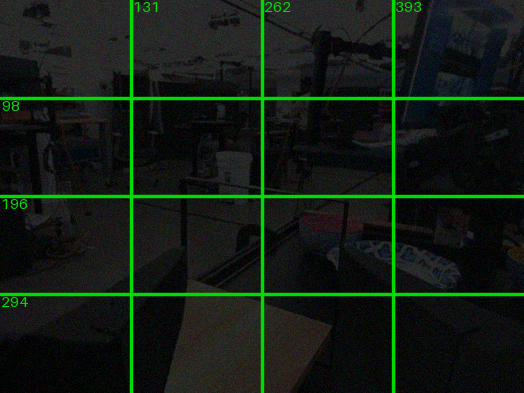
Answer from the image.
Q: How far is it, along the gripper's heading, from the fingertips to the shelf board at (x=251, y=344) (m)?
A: 0.183 m
